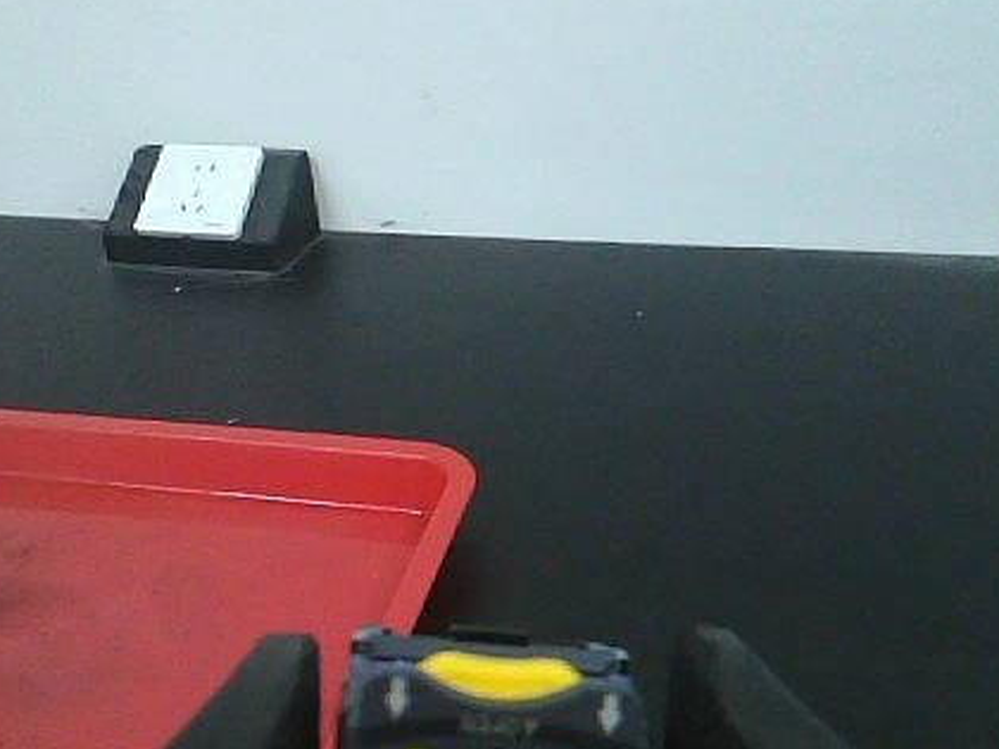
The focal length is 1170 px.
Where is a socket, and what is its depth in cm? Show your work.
Pixel: (212, 200)
Endpoints: (143, 192), (253, 192)
Size in pixels = 253 − 143 = 110 px
Actual size ≈ 9.0 cm
Distance = focal length × actual size / size in pixels = 1170 × 9.0 / 110 = 95.7 cm
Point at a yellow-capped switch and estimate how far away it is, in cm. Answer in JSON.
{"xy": [491, 731], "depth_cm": 9.5}
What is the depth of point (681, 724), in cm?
11.6
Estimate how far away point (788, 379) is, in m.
0.716
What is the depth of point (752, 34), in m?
0.819
